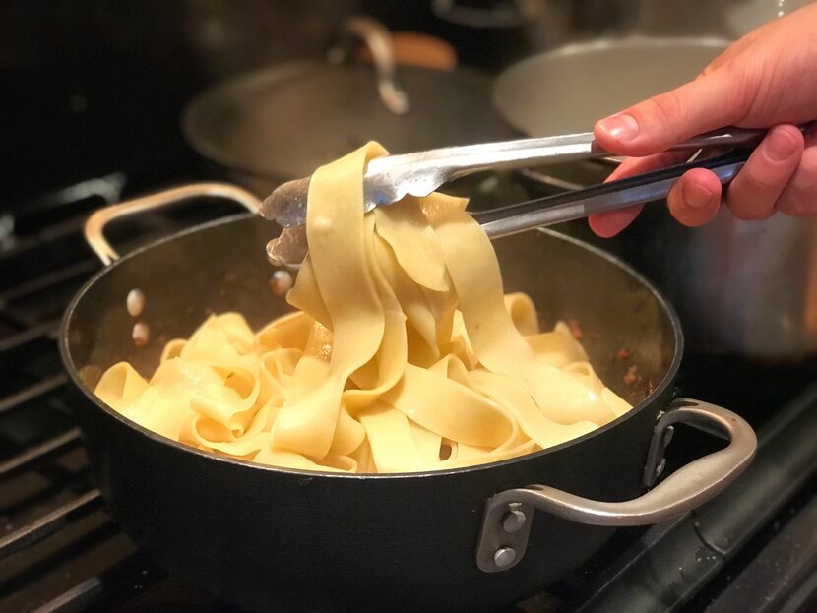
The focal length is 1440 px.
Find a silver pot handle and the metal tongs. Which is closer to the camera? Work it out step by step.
Silver pot handle: at (626, 513), depth ≈ 50.3 cm
Metal tongs: at (505, 155), depth ≈ 57.1 cm
Depths: 50.3 < 57.1
Answer: silver pot handle
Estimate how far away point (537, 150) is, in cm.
57.5
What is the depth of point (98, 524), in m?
0.645
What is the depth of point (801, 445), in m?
0.690
